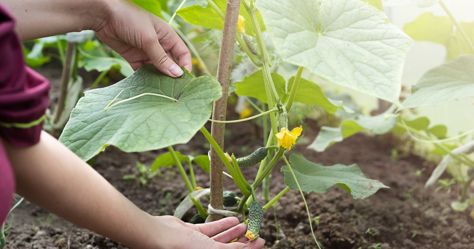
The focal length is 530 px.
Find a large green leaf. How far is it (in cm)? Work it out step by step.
Location: (140, 113)
Edges: (59, 138), (221, 92)
Size in the image = √((221 - 59)² + (138 - 92)²) = 168 px
True size ≈ 20.5 cm
Distance = focal length · true size / size in the image = 530 · 20.5 / 168 = 64.7 cm
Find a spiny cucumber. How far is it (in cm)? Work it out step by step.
Location: (254, 220)
Edges: (251, 240), (257, 201)
Size in the image = √((257 - 251)² + (240 - 201)²) = 39 px
True size ≈ 5.2 cm
Distance = focal length · true size / size in the image = 530 · 5.2 / 39 = 70.7 cm
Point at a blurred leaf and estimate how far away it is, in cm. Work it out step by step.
Location: (329, 177)
Edges: (281, 169), (387, 187)
Size in the image = √((387 - 281)² + (187 - 169)²) = 108 px
True size ≈ 16.0 cm
Distance = focal length · true size / size in the image = 530 · 16.0 / 108 = 78.5 cm
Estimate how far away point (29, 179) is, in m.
0.545
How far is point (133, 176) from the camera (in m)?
1.131
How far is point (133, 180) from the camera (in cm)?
114.8
